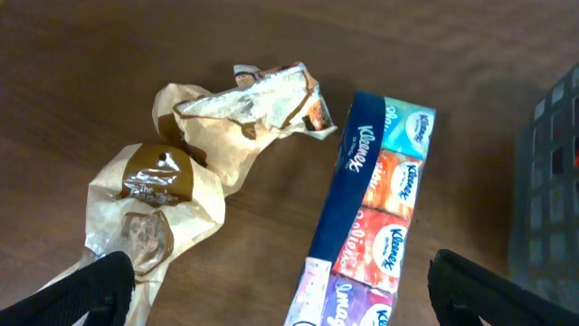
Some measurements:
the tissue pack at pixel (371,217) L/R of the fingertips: Right.
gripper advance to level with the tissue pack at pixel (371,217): 4.2 inches.
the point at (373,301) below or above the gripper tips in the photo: Below.
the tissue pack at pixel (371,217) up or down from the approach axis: Down.
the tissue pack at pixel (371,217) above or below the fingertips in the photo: Above.
